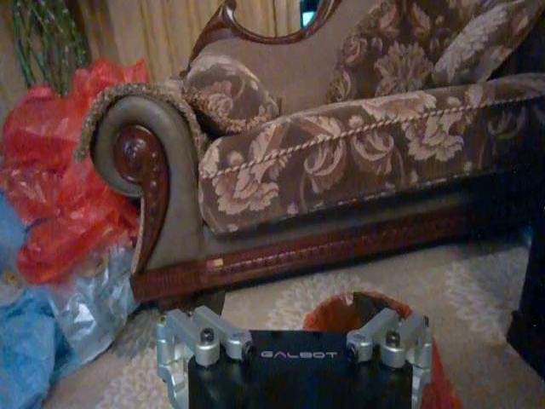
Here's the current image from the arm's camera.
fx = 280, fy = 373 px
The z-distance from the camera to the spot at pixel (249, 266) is 99.2 centimetres.
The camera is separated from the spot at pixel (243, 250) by 98.4 centimetres.
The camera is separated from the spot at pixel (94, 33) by 205.1 centimetres.
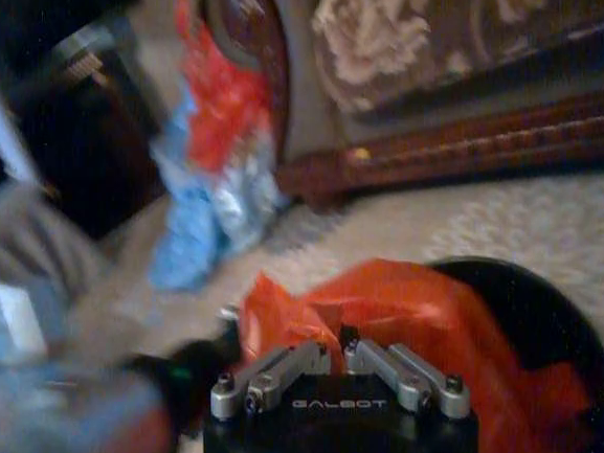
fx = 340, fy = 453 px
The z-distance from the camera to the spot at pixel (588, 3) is 44.2 centimetres.
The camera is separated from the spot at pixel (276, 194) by 108.0 centimetres.
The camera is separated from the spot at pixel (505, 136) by 65.3 centimetres.
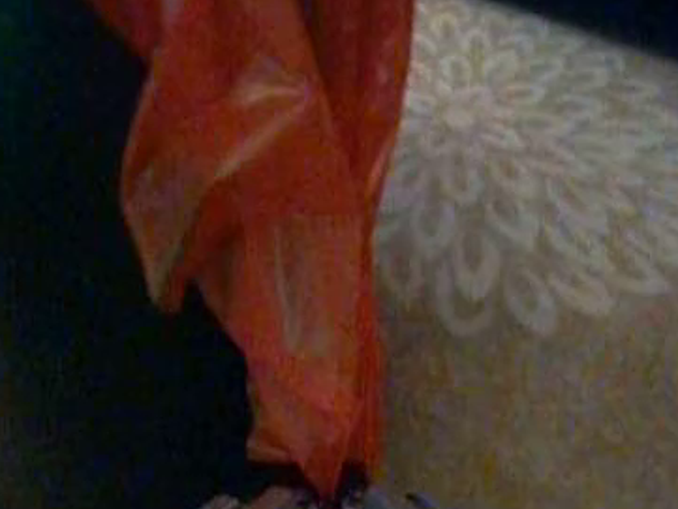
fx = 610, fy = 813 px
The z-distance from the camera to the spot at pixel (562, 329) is 44.7 centimetres.
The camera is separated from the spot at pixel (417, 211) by 52.5 centimetres.
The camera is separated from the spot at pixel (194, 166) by 16.4 centimetres.
